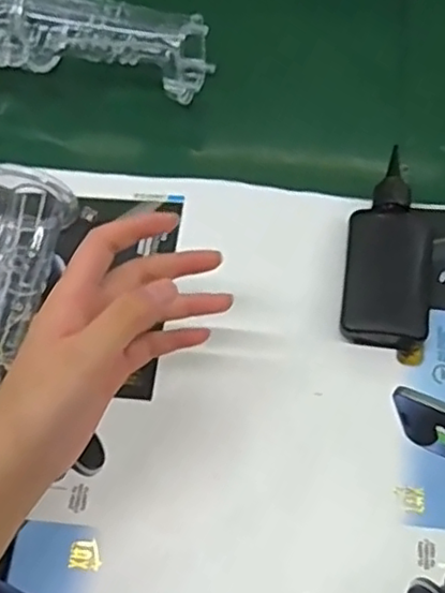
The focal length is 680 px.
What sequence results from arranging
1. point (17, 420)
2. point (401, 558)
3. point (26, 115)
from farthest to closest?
point (26, 115), point (401, 558), point (17, 420)

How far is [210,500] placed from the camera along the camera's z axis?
1.325 feet

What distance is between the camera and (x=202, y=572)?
15.39 inches

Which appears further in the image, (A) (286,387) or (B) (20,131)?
(B) (20,131)

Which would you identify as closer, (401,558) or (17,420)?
(17,420)

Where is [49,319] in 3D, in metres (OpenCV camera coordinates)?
(-0.081, 0.011, 0.328)

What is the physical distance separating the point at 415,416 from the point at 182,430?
0.144 meters

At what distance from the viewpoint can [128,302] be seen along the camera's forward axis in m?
0.323

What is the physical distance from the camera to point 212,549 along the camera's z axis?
39.6 centimetres

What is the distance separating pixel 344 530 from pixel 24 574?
184mm

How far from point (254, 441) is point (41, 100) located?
32.8 centimetres

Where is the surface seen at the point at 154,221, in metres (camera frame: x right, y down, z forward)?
(-0.036, -0.040, 0.368)

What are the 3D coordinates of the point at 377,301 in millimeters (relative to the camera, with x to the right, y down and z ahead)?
(100, 4, 430)

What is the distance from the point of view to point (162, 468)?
40.9cm

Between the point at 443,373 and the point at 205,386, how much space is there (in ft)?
0.496

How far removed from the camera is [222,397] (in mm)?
419

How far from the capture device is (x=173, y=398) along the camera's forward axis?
421 millimetres

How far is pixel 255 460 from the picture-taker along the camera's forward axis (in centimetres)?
41.0

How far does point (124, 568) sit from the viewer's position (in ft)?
1.271

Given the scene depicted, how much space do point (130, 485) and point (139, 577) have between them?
52 mm

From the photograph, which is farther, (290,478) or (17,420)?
(290,478)

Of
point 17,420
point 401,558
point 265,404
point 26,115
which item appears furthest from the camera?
point 26,115
